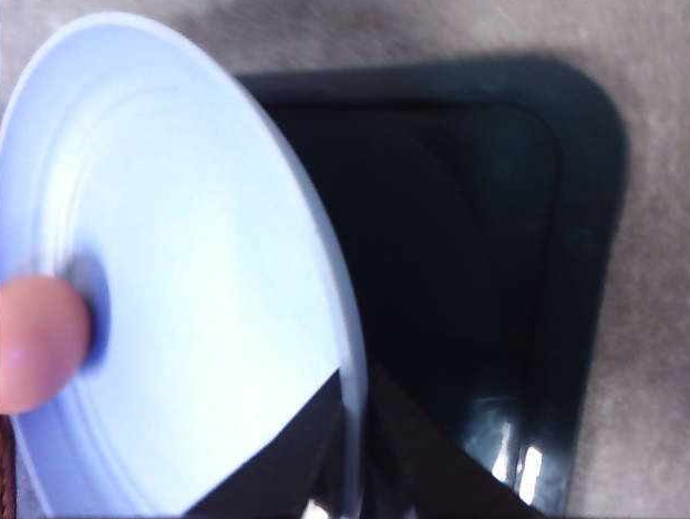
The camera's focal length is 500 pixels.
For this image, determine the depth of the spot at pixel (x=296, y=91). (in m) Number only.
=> 0.154
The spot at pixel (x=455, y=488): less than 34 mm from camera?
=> No
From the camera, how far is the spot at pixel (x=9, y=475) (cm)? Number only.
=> 29.2
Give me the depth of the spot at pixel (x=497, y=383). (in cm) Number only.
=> 12.4
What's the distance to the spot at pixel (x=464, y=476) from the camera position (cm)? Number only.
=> 7.4
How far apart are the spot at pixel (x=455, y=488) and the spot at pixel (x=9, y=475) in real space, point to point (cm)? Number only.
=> 31.7
